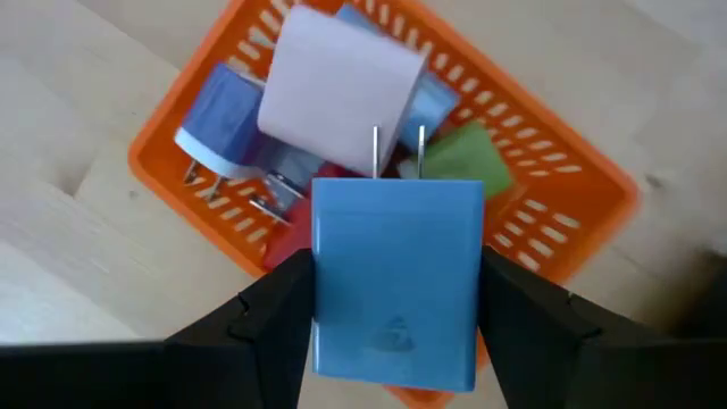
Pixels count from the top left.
**Question:** quick one: in the image, would the blue plug block at (395, 278) go down or up to get to the pink block at (335, 97)? Format: JSON
**Answer:** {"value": "up"}

**Question:** The pink block at (335, 97) narrower than 0.9 in? Format: JSON
**Answer:** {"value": false}

